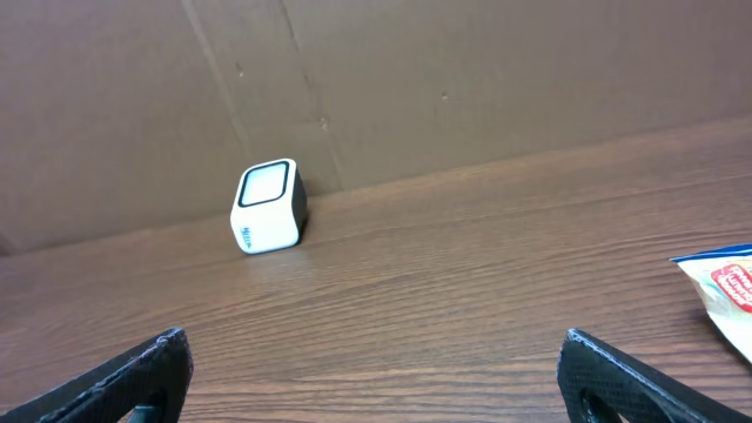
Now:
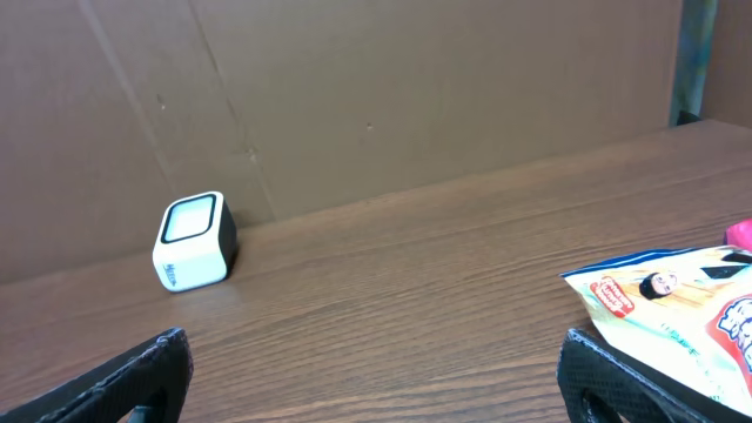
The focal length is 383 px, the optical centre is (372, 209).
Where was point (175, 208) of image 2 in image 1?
[251, 174]
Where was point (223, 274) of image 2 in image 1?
[295, 239]
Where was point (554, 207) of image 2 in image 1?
[651, 187]
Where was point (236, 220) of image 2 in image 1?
[307, 188]
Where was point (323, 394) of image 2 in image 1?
[399, 362]
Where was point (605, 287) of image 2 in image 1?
[731, 276]
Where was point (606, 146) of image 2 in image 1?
[718, 121]
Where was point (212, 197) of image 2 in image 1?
[285, 165]
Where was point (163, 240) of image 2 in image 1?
[240, 204]
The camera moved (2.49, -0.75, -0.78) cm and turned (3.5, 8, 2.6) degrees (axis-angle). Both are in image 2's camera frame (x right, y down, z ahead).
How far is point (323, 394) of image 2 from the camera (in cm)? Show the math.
Same point in image 1: (399, 362)
Lens distortion: small
With the camera's turn undone = (399, 362) rotated by (-3.5, -8, -2.6) degrees = (353, 389)
Shift in x = 353 - 323 = 30 px
Pixels from centre = 353 - 372 = -19 px
Depth = (focal length * move right - pixels from centre * move ahead) / shift = (383 * 2.49 - (-19) * (-0.78)) / 30 = (953.67 - 14.82) / 30 = 938.85 / 30 = 31.3 cm
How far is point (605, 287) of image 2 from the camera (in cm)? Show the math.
Same point in image 1: (731, 276)
Lens distortion: small
With the camera's turn undone = (731, 276) rotated by (-3.5, -8, -2.6) degrees = (647, 278)
Shift in x = 647 - 605 = 42 px
Pixels from centre = 647 - 372 = 275 px
Depth = (focal length * move right - pixels from centre * move ahead) / shift = (383 * 2.49 - 275 * (-0.78)) / 42 = (953.67 - (-214.5)) / 42 = 1168.17 / 42 = 27.8 cm
